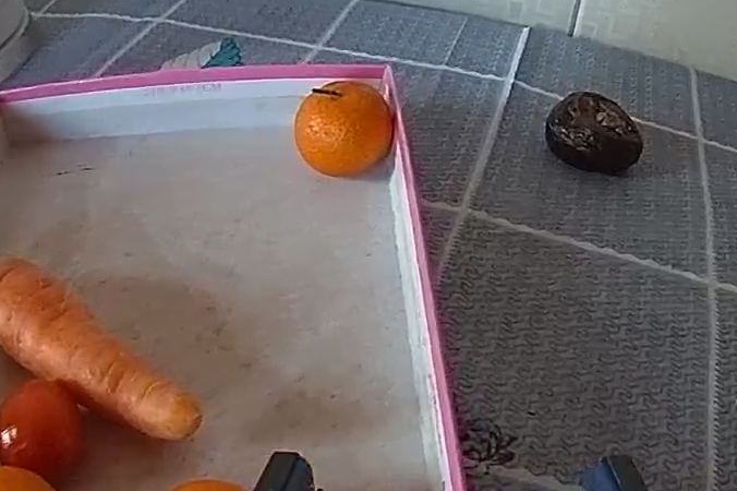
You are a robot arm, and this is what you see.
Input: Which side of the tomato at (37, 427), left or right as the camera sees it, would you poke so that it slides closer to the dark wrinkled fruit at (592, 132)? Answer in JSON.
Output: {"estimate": "left"}
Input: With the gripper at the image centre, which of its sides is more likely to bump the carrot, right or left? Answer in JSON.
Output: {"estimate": "left"}
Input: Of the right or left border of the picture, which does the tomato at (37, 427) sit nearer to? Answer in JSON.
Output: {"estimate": "left"}
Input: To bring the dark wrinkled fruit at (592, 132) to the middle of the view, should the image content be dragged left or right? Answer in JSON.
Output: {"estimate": "left"}
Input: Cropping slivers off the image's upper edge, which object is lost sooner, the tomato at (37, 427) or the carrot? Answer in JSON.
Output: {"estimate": "the carrot"}
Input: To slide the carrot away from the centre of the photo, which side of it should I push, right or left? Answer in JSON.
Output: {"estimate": "right"}
